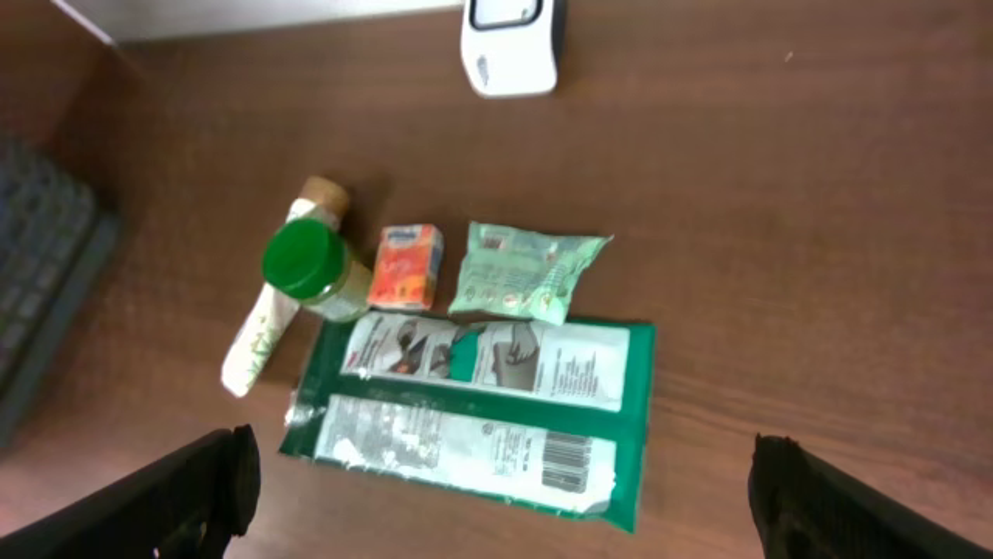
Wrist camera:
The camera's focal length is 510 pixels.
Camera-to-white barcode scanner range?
45.9 cm.
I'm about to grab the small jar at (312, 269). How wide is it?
6.0 cm.
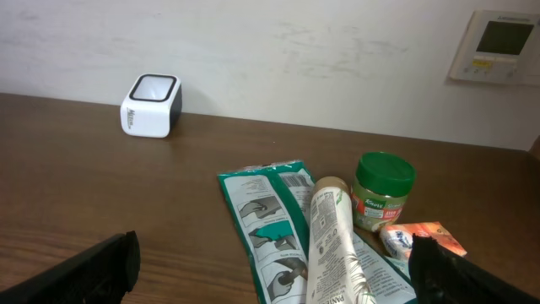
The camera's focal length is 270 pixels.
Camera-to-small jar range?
30.8 cm.
